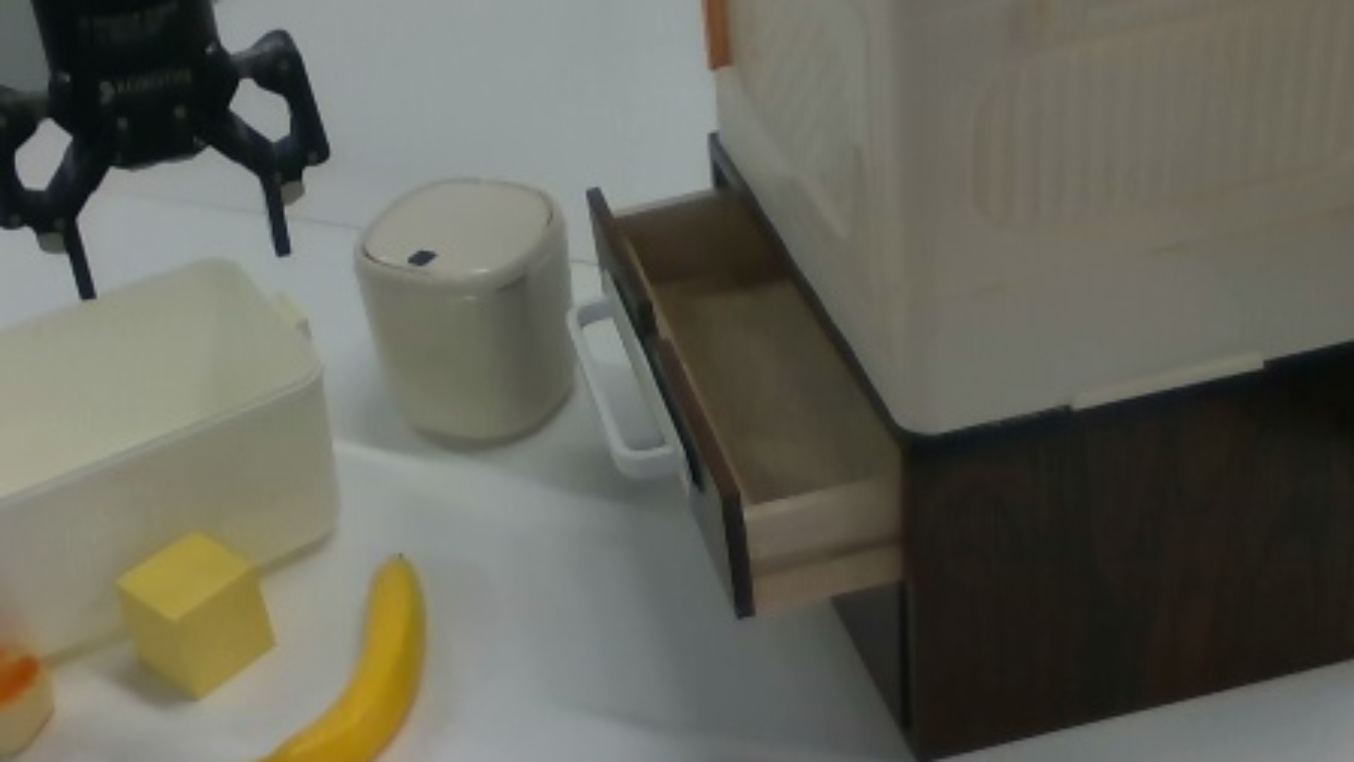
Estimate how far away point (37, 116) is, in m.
0.81
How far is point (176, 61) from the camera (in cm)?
78.0
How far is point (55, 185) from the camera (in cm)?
83.7
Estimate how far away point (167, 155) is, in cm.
82.5
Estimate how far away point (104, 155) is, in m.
0.81
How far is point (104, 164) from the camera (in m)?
0.81
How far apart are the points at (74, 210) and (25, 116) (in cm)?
4.7
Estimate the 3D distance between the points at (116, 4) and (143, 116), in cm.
6.7
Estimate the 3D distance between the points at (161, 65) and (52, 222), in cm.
9.8
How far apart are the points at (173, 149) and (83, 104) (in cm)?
4.5
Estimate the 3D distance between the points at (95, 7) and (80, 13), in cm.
0.8
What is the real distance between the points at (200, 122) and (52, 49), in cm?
7.1
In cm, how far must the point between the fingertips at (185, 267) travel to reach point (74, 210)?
6.5
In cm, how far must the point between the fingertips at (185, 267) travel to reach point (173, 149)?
6.7
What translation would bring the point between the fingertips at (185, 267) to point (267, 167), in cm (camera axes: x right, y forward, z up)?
4.3, -2.8, 4.4
